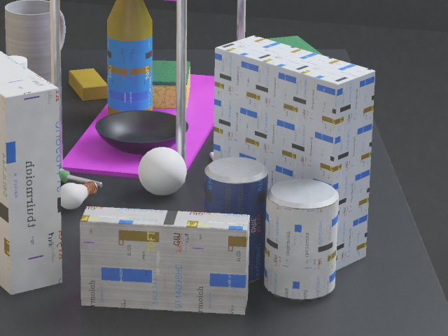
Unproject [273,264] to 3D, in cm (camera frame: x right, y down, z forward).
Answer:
(5.1, 10.0, 180.7)

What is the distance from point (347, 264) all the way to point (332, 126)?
0.557 ft

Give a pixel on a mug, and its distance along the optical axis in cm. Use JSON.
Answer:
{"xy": [31, 34], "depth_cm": 238.4}

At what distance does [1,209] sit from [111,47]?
0.506m

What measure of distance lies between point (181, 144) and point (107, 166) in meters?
0.109

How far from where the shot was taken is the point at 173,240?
175.7 centimetres

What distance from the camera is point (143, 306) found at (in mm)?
1787

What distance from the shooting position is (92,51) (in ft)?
8.422

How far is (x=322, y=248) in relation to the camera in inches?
70.53

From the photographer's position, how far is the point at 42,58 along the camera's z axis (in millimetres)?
2401

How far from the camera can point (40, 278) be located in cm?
182.6

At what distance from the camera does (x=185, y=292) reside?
177.7 centimetres

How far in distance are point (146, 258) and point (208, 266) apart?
6.3 centimetres

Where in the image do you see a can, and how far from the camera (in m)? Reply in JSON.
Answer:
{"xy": [301, 239], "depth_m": 1.781}

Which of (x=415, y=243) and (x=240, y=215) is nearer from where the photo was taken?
(x=240, y=215)

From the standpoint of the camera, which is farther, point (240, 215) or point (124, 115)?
point (124, 115)

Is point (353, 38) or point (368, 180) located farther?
point (353, 38)

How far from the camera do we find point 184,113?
6.793 feet

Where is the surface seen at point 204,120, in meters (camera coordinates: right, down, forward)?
(-0.026, -0.063, 2.292)
